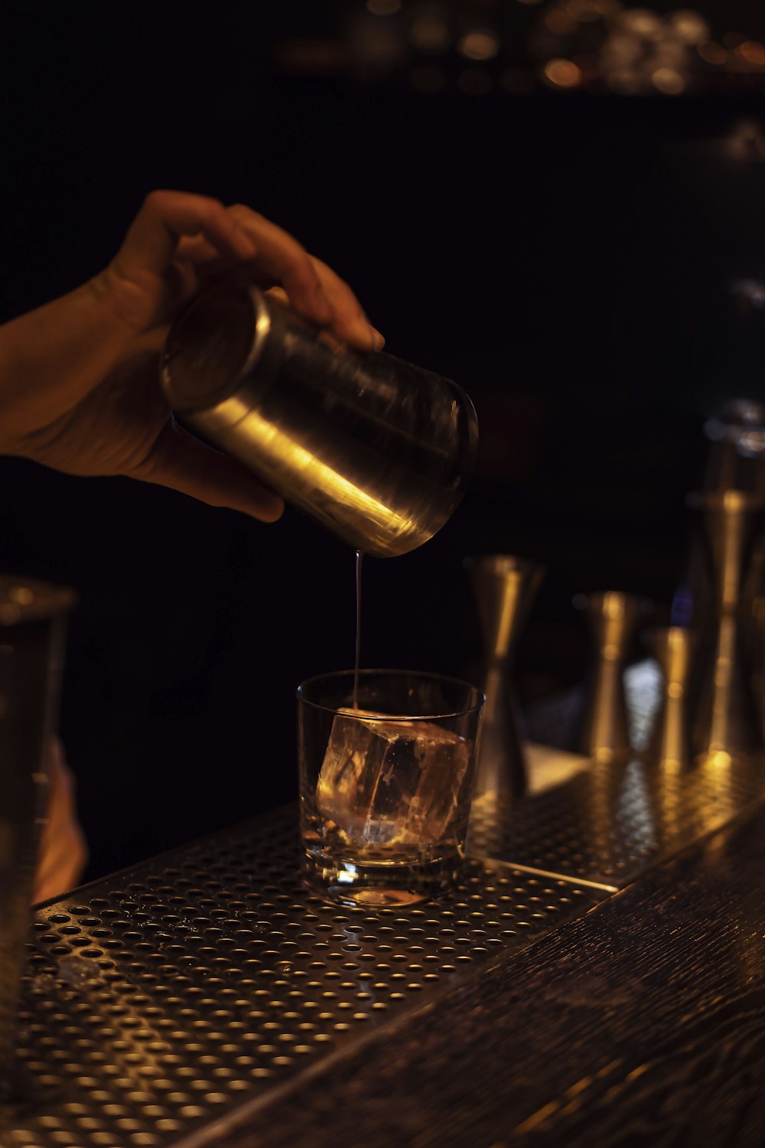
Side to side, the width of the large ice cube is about 0.053 meters.
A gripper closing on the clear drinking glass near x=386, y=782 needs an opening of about 0.073 meters.
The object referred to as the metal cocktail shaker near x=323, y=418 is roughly 0.130 meters long.
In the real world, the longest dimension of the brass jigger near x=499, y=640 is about 0.128 meters.
